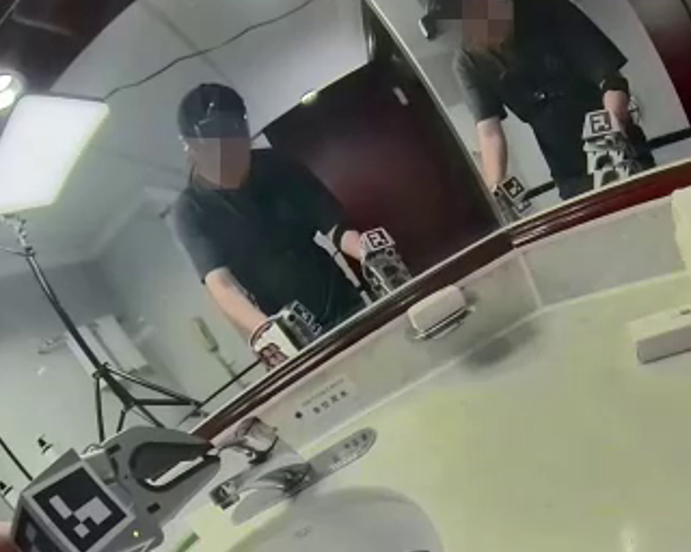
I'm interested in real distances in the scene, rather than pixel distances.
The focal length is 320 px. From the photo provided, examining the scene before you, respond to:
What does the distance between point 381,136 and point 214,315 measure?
136.0 cm

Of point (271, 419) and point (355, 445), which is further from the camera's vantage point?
point (271, 419)

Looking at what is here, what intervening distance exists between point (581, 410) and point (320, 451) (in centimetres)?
37.0

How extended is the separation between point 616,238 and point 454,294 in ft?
0.730

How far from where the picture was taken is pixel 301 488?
38.1 centimetres

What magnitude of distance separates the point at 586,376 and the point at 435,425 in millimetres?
175

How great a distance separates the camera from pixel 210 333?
2025mm

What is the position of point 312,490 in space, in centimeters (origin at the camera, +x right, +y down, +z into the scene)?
(-5.6, 26.5, 36.1)

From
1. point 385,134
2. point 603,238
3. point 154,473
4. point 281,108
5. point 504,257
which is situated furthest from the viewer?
point 281,108

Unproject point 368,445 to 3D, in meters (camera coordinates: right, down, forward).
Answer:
(0.022, 0.212, 0.378)

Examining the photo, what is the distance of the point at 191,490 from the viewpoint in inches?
10.73

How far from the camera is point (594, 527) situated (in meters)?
0.110

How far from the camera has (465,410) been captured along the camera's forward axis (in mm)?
318

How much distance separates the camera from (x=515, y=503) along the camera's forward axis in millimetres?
165

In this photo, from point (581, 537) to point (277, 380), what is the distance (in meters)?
0.456

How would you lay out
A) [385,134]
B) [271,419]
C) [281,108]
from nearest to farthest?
[271,419] < [385,134] < [281,108]

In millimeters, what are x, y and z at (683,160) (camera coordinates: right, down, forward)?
(357, -169, 259)

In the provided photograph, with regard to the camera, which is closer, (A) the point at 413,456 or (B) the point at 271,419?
(A) the point at 413,456

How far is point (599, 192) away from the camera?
338 mm

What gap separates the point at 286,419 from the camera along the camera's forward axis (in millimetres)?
499

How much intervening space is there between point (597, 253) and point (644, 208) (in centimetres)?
8.4

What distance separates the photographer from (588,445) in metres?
0.168

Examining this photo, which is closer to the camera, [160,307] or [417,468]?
[417,468]
